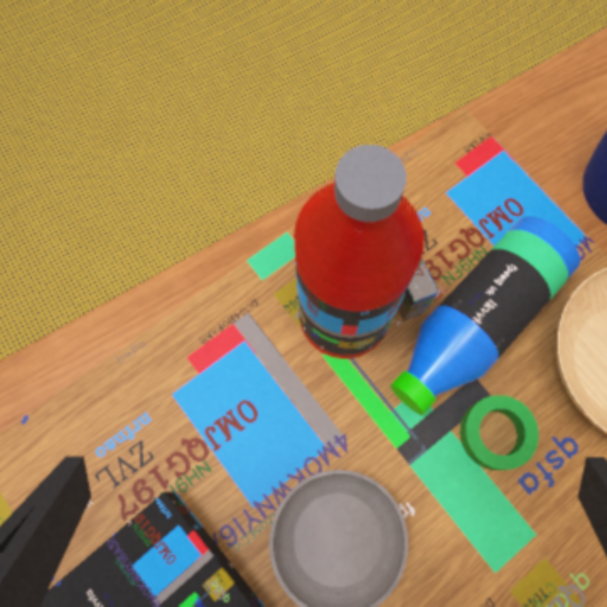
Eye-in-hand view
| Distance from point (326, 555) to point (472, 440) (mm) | 126 |
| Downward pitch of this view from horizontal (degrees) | 73 |
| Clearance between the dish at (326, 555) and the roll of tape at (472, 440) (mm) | 63 |
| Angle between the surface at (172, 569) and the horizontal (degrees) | 0 |
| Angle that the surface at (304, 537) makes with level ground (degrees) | 0 |
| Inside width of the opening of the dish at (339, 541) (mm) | 85 |
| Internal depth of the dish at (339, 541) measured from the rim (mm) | 21 |
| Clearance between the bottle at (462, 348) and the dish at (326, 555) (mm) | 54 |
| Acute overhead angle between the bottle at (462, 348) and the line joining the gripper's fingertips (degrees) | 47 |
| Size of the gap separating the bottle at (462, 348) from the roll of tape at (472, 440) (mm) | 14 |
